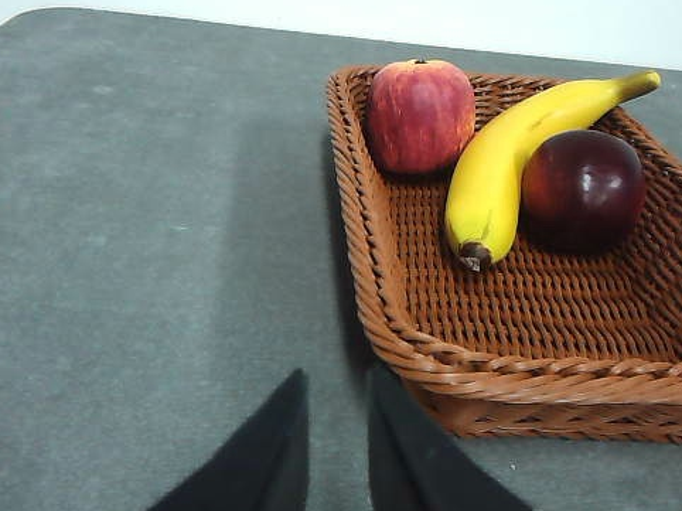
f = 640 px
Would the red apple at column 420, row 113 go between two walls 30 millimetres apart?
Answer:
No
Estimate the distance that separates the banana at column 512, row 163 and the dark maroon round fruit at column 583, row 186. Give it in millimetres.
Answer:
44 millimetres
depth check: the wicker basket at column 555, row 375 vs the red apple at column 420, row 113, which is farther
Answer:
The red apple
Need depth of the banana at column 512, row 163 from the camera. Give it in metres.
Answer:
0.364 metres
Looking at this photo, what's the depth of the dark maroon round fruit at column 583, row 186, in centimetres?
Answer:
33.4 centimetres
